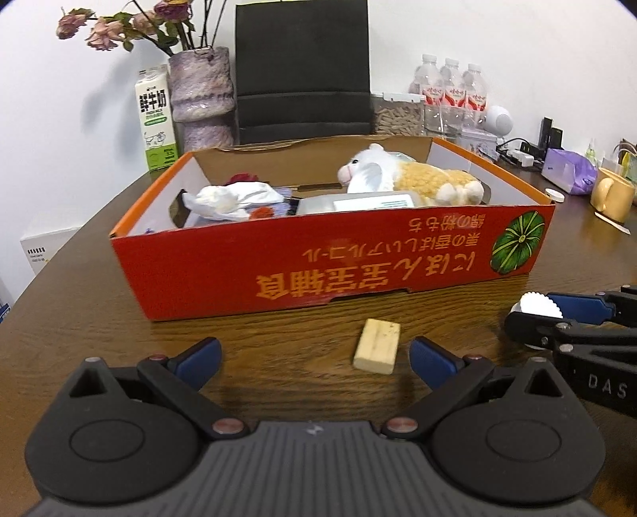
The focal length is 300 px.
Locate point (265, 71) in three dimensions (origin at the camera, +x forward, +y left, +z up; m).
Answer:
(0.467, 0.096, 0.366)

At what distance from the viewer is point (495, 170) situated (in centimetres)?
25.5

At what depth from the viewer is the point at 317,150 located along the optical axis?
0.359 m

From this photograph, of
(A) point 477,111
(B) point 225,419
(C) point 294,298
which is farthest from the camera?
(A) point 477,111

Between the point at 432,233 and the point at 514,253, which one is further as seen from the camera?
the point at 514,253

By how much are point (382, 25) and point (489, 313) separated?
2.145ft

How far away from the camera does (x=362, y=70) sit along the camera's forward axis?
0.466 m

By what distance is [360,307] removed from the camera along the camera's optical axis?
20.2 cm

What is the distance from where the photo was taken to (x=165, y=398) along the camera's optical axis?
7.0 cm

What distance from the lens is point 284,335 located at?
18.5cm

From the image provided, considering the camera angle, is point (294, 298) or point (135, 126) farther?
point (135, 126)

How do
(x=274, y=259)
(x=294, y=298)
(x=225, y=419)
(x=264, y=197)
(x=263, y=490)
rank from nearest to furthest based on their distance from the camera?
(x=263, y=490) → (x=225, y=419) → (x=274, y=259) → (x=294, y=298) → (x=264, y=197)

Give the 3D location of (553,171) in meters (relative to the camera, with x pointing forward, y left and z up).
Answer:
(0.457, -0.501, 0.200)

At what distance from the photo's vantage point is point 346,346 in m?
0.176

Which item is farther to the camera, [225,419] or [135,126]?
[135,126]

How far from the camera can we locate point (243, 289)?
0.600ft

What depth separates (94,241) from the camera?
30.5cm

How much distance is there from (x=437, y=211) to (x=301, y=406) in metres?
0.136

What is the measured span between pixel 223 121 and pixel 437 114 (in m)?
0.444

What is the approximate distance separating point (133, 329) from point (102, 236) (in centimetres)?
21.3

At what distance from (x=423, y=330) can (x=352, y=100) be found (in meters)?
0.480

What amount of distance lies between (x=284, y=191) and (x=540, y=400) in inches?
11.20

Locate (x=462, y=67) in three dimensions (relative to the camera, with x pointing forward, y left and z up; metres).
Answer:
(0.543, -0.357, 0.486)
